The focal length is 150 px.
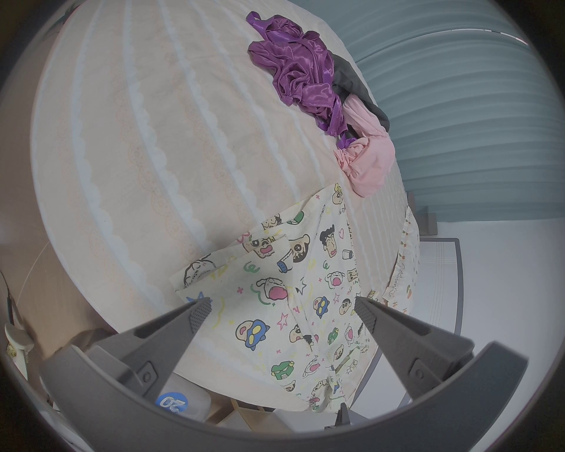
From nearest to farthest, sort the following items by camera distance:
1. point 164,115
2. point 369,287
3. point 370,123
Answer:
point 164,115, point 370,123, point 369,287

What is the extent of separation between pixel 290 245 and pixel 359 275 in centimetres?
28.5

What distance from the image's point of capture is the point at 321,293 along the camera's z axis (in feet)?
0.919

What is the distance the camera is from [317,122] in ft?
0.930

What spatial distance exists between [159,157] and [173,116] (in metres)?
0.055

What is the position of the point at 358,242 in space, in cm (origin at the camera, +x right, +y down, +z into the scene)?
(20.5, 4.5, 37.9)

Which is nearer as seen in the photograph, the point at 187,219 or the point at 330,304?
the point at 187,219

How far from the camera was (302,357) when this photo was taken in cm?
22.2

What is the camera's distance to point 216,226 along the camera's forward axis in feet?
0.544

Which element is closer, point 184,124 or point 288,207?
point 184,124

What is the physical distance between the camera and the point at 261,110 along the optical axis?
0.204 meters

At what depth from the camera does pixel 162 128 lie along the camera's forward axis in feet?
0.403

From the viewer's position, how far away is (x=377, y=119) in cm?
27.7

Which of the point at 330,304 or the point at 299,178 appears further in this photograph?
the point at 330,304

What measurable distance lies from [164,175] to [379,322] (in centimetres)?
21.0

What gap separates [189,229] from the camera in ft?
0.481

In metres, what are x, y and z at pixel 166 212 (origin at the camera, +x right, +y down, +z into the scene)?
(-0.116, -0.014, 0.131)

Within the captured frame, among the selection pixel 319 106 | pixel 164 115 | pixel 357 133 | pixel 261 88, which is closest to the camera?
pixel 164 115

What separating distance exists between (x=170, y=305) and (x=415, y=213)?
5.878 ft

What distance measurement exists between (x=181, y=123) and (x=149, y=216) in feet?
0.365

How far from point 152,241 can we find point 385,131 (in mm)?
506

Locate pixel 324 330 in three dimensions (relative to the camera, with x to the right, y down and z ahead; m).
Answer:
(0.094, 0.230, 0.290)

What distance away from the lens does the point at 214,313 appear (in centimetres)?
14.4
